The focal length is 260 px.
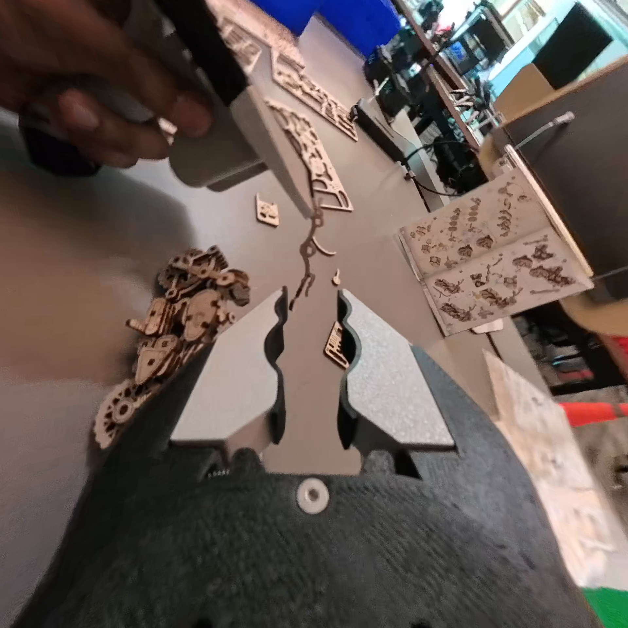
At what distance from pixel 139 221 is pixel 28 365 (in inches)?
4.14

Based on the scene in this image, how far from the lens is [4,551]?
0.099m

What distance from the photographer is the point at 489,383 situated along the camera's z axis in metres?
0.390

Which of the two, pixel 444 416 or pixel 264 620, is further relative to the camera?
pixel 444 416

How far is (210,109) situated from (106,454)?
0.172m

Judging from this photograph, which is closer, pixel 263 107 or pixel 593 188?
pixel 263 107

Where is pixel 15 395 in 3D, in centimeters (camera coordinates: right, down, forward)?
(-13.2, 3.6, 11.6)

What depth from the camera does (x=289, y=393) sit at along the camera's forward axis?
19.4cm

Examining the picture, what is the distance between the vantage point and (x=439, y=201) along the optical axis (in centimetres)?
62.3

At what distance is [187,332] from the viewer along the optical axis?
133 mm

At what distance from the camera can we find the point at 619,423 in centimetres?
373.7

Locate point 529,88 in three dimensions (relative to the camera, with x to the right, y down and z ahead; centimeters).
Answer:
(117.8, -123.5, 144.3)

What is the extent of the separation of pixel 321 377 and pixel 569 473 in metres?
0.491

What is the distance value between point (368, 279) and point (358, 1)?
0.797 meters

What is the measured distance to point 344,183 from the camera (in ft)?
1.243

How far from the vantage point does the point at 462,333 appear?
407 millimetres

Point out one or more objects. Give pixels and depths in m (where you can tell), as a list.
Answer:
- part-built wooden model [183, 316]: 0.136 m
- strip [310, 253]
- instruction booklet [493, 258]: 0.354 m

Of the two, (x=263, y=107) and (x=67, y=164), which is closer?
(x=263, y=107)
